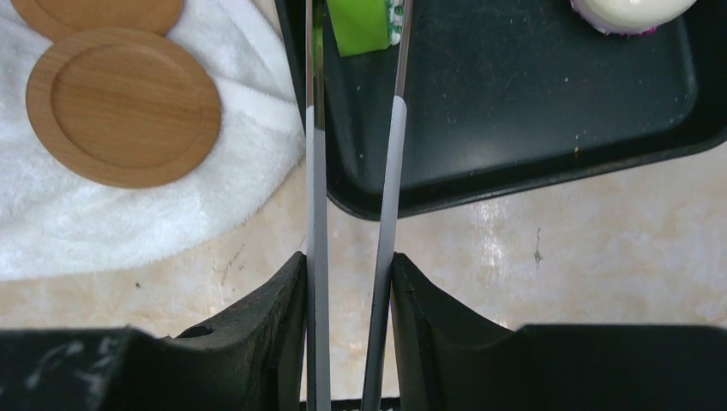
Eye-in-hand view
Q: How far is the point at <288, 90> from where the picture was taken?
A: That's 22.7 centimeters.
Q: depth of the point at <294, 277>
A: 11.2 centimeters or so.
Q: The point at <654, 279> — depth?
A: Depth: 22.3 centimeters.
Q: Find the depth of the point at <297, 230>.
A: Maybe 23.9 centimeters.
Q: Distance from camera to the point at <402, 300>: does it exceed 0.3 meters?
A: nope
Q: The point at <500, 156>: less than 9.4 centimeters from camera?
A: nope
